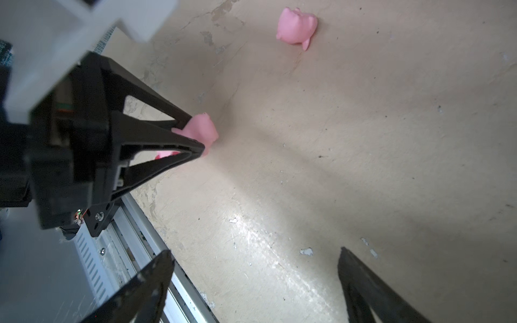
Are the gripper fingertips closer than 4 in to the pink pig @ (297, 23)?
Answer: no
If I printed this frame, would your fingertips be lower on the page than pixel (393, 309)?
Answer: no
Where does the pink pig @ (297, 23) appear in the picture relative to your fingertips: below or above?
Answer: above
